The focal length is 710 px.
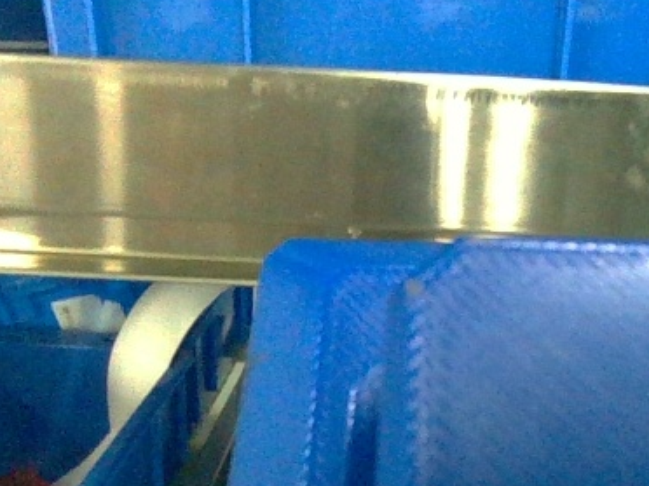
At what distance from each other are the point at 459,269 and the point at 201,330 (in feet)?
3.259

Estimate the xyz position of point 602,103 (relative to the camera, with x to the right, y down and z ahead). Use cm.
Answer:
(11.4, -5.8, 28.5)

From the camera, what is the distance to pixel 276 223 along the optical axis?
30.7 centimetres

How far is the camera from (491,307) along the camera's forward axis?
0.227 feet

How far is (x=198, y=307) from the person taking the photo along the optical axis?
948 mm

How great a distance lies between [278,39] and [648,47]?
159mm

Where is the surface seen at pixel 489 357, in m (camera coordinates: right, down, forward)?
(0.016, 0.011, 0.067)

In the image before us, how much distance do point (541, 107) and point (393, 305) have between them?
0.237 metres

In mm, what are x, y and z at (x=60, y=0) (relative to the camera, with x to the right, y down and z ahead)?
(-108, -99, 321)

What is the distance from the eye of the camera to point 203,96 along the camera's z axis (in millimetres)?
292

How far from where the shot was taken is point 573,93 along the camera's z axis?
284 mm

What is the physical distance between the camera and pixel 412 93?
287 mm

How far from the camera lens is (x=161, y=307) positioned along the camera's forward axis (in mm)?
967

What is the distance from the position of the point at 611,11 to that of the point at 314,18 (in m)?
0.126

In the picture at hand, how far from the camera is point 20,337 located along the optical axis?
1.011m

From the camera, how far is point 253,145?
297 millimetres
